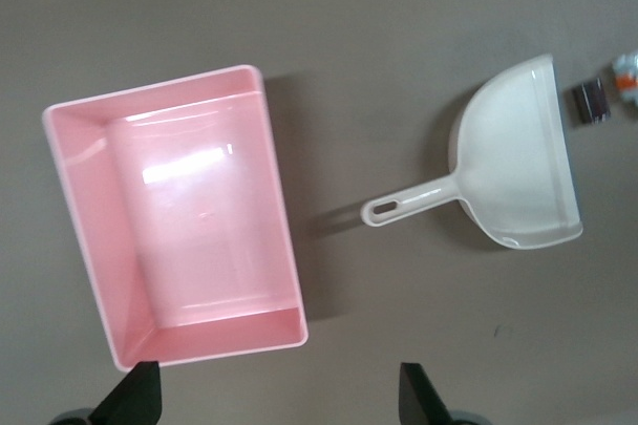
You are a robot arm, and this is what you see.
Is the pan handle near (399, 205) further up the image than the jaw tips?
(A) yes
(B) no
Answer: (A)
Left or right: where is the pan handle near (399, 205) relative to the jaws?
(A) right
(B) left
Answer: (A)
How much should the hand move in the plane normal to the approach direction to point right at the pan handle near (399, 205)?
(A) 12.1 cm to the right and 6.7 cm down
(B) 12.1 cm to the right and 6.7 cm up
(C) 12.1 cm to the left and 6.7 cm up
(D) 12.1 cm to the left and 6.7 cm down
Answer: (B)
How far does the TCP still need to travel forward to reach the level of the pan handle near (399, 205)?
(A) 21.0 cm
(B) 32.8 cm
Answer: (B)
